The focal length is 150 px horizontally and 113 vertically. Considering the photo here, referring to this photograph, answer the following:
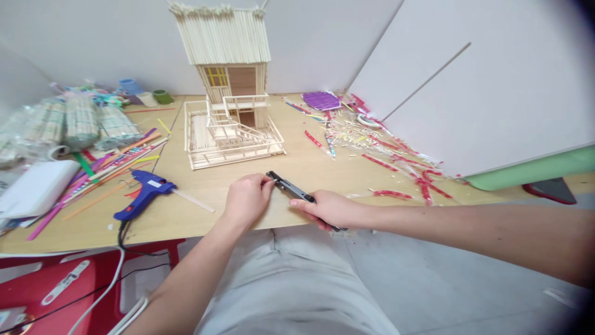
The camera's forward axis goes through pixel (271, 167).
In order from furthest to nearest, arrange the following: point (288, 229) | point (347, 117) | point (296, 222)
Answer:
point (347, 117) → point (288, 229) → point (296, 222)

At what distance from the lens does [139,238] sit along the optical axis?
0.825ft

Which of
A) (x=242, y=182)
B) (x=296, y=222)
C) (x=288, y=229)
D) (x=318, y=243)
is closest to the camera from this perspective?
(x=242, y=182)

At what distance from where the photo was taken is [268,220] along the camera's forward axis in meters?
0.29

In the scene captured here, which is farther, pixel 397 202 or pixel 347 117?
pixel 347 117

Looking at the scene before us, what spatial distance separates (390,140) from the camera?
45.0cm

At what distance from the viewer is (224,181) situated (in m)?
0.33

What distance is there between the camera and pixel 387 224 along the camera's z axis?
0.17 m

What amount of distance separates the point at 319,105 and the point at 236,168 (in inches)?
17.37

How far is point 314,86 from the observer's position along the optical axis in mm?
616

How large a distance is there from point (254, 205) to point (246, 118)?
374 mm

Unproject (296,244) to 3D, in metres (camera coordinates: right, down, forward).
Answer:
(0.064, 0.261, 0.370)

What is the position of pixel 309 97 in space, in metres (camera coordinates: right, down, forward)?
(0.150, -0.368, 0.583)

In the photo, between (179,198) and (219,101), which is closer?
(179,198)

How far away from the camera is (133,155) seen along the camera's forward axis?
352 mm

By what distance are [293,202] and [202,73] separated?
14.45 inches

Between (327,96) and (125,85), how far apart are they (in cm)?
67.3

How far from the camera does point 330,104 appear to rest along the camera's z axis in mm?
543

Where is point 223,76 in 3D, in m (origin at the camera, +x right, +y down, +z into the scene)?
(-0.099, -0.247, 0.301)

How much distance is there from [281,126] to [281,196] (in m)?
0.29

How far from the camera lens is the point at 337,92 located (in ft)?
1.95

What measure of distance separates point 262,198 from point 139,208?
9.14 inches
